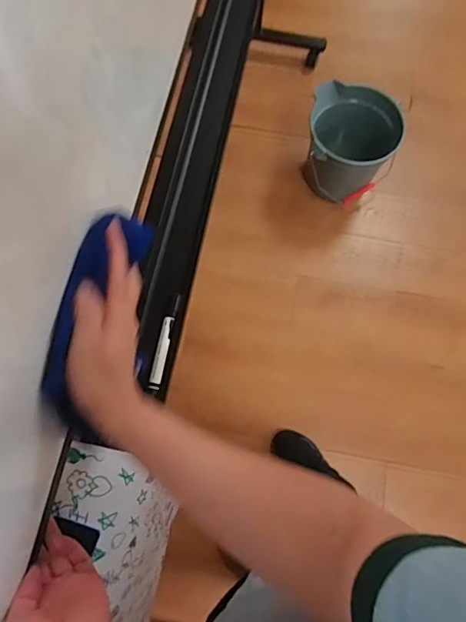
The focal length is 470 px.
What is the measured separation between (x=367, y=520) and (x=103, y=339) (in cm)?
24.6

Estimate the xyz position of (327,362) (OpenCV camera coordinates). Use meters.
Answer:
(0.255, 0.137, 1.253)

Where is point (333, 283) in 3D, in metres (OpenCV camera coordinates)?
(0.286, -0.078, 1.330)

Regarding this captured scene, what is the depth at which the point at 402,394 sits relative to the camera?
1.24 m

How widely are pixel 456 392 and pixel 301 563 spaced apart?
104.3 cm

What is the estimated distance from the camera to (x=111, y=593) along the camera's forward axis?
560 mm

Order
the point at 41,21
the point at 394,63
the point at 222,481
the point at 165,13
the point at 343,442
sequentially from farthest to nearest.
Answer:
the point at 394,63
the point at 343,442
the point at 165,13
the point at 222,481
the point at 41,21

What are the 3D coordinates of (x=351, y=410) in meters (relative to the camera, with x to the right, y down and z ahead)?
(0.308, 0.260, 1.218)

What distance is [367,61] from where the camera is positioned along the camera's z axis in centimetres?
163.5

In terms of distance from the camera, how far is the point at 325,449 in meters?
1.18

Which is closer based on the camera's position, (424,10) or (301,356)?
(301,356)

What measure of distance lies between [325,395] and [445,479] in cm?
36.0

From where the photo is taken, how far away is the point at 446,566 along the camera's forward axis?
274 millimetres

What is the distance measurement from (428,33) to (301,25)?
0.45 metres

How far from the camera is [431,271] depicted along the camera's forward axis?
1.32 metres

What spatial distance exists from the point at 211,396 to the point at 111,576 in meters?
0.71

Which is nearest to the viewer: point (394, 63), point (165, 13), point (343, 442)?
point (165, 13)

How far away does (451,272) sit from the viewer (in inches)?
51.67

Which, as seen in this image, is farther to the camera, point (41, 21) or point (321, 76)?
point (321, 76)

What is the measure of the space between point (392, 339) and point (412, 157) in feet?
2.49

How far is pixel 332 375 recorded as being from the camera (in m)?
1.24

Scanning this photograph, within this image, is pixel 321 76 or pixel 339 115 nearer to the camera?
pixel 339 115

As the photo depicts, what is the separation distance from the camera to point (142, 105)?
472 mm
